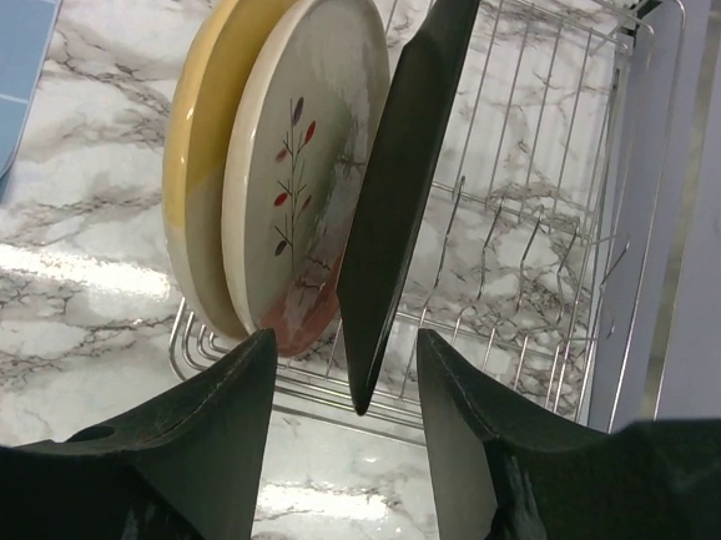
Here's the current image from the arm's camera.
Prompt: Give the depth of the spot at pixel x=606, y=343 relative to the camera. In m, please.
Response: ~0.437 m

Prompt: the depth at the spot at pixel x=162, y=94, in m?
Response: ~0.387 m

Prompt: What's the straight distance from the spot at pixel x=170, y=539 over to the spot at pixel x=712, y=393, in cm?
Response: ~40.9 cm

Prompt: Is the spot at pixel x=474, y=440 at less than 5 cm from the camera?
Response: Nope

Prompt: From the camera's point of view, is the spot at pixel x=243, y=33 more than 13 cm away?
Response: Yep

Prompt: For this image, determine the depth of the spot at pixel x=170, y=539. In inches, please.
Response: ~2.8 in

